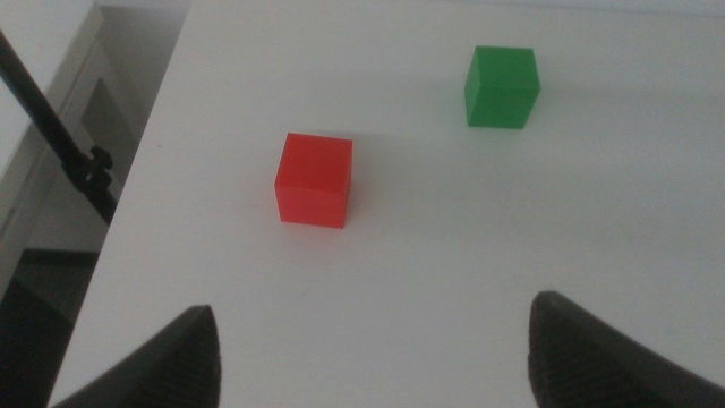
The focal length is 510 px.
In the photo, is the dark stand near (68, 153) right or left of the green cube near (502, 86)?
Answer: left
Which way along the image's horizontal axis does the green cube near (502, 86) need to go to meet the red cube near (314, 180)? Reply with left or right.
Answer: left
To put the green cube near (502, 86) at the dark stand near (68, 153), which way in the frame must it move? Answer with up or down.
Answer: down
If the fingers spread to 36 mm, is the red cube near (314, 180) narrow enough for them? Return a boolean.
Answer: false
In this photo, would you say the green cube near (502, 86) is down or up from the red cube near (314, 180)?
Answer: up
